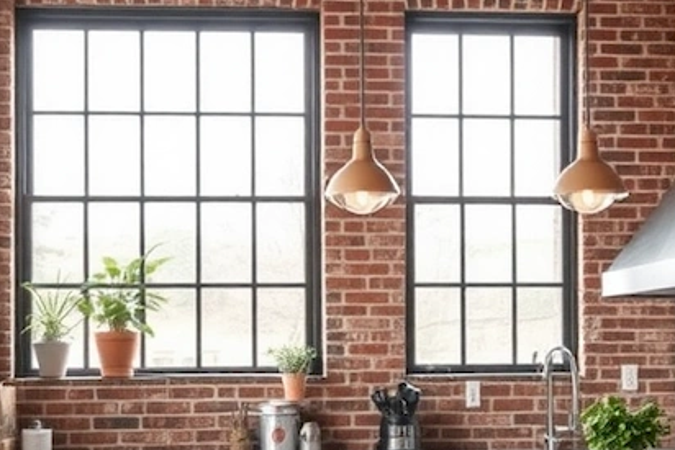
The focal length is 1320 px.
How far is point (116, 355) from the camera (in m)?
6.473
